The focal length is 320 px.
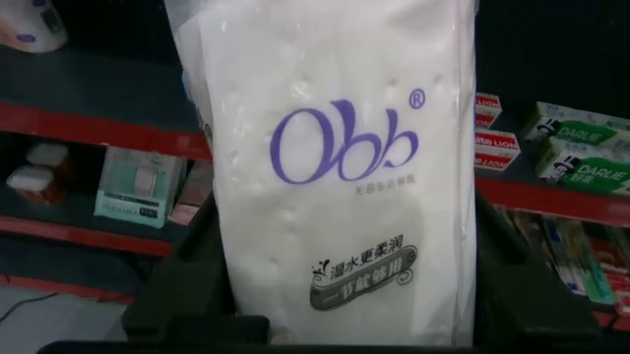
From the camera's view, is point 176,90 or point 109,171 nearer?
point 176,90

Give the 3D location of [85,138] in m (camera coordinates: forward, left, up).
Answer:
(0.470, 0.327, 0.064)

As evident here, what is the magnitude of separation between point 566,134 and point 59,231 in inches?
41.97

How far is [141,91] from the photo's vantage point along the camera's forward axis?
494mm

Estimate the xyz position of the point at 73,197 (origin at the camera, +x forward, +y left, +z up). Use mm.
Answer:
(825, 604, -40)

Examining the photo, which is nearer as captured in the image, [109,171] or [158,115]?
[158,115]

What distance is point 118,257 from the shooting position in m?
1.12

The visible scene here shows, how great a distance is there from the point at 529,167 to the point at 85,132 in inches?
25.09

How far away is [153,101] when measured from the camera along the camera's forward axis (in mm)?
481

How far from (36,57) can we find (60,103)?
0.437 feet

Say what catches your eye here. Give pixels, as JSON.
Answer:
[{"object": "white toilet-roll pack", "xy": [335, 167]}]

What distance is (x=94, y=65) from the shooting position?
1.719ft

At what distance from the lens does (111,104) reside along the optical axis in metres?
0.47

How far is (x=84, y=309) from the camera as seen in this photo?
1083 mm

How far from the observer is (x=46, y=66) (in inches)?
20.12

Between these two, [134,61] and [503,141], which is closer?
[503,141]

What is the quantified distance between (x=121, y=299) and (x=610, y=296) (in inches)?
54.44

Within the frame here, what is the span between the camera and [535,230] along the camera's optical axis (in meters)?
0.83
